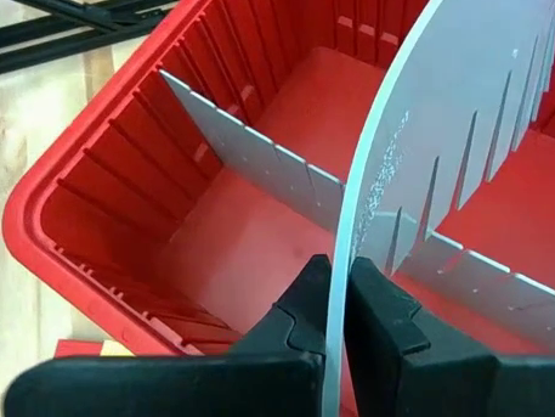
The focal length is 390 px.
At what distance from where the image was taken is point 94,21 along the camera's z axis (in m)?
0.596

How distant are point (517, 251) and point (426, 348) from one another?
15.28 inches

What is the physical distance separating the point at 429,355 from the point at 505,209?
40.3cm

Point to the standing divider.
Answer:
(281,161)

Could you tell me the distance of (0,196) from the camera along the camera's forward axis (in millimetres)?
560

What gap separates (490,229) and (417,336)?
1.255 ft

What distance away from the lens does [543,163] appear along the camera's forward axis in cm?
40.7

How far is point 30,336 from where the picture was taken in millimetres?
482

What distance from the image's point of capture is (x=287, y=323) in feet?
0.221

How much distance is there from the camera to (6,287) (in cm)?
51.0

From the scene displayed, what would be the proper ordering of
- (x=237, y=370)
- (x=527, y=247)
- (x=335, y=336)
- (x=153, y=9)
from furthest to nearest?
(x=153, y=9)
(x=527, y=247)
(x=335, y=336)
(x=237, y=370)

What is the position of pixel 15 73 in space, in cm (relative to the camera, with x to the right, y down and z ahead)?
(-41.0, -21.1, 64.1)

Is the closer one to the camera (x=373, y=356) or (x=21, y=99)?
(x=373, y=356)

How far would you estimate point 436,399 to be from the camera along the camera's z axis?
44mm

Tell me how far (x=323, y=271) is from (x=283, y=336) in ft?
0.102

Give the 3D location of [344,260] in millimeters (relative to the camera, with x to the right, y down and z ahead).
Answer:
(13, 10, 77)

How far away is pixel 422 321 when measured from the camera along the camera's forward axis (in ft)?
0.220

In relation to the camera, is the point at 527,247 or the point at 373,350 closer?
the point at 373,350
